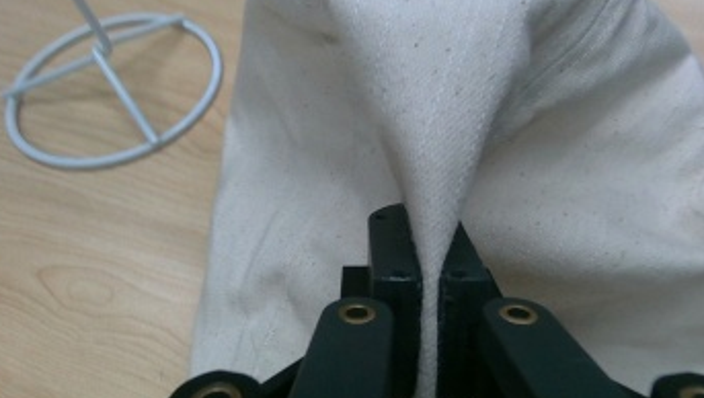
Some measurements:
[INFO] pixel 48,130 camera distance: 11 inches.
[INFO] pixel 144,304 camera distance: 8 inches.
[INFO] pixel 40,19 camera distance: 14 inches.
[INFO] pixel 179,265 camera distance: 9 inches.
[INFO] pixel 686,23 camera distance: 12 inches.
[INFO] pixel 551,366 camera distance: 2 inches.
